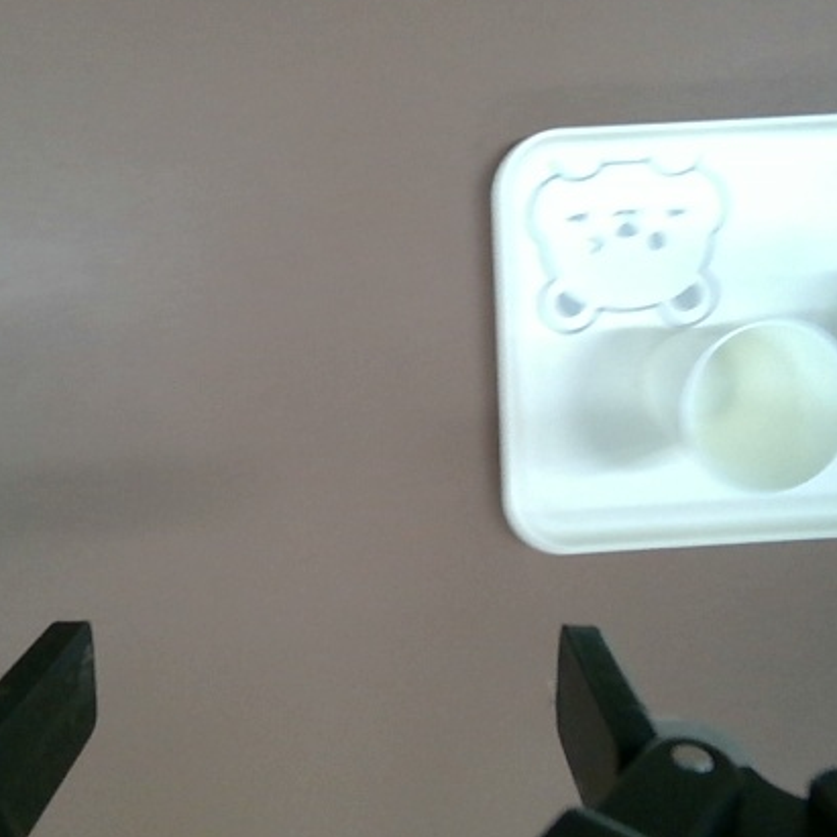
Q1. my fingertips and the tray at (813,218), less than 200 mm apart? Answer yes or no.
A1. No.

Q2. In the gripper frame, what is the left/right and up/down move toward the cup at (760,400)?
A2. Right: 21.5 cm and up: 2.3 cm.

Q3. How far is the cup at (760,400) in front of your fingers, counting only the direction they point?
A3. About 25.8 cm.

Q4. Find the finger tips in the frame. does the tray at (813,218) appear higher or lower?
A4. Higher.

